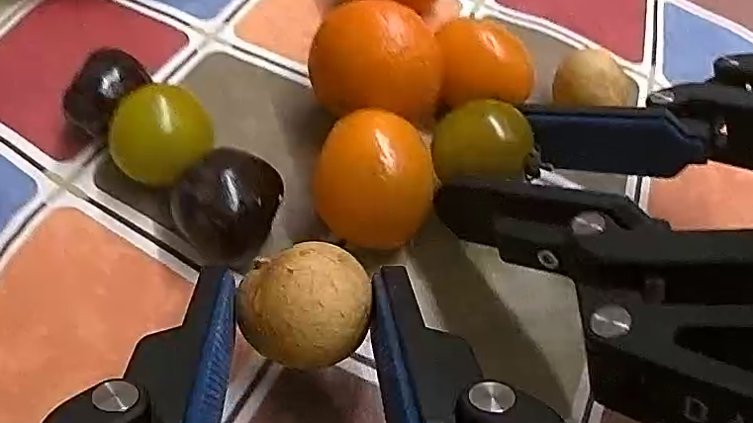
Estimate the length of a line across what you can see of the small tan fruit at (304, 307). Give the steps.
Real span ≈ 2.5 cm
Opposite edges: (304, 243), (304, 369)
Span in pixels = 369 − 243 = 126 px
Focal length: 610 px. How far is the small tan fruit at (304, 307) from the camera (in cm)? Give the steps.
Depth = focal length × real span / span in pixels = 610 × 2.5 / 126 = 12.1 cm
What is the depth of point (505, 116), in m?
0.160
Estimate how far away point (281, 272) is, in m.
0.115
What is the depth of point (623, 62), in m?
0.216
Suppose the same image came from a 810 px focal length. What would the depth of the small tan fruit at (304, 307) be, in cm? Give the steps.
Depth = focal length × real span / span in pixels = 810 × 2.5 / 126 = 16.1 cm
